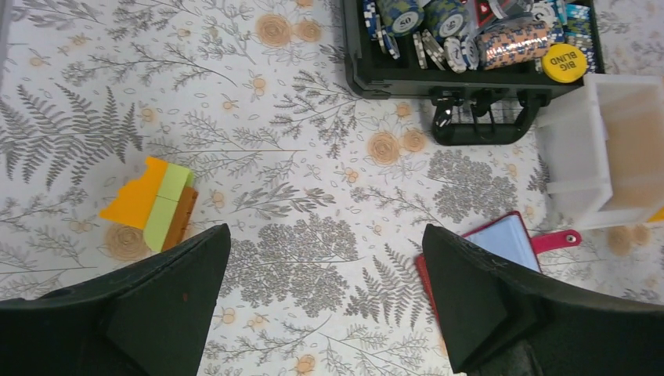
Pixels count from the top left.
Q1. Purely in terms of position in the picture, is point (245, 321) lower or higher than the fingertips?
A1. Lower

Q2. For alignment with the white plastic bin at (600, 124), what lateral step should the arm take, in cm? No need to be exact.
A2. Right: 30 cm

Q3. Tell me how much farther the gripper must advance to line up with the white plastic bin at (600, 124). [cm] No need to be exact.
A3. 22 cm

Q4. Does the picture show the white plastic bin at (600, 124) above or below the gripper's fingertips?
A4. Above

